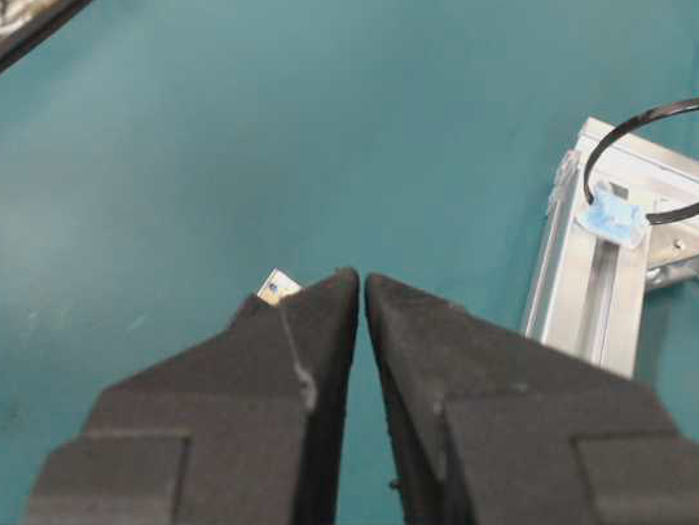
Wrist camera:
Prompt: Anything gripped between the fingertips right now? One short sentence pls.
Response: No, there's nothing visible between the fingertips.

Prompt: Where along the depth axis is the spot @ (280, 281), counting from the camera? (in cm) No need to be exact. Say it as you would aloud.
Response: twenty-six centimetres

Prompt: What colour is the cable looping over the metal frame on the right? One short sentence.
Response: The cable is black.

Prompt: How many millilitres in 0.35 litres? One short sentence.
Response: 0.35 litres is 350 millilitres.

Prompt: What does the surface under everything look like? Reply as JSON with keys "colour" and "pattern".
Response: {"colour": "teal", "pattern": "plain"}

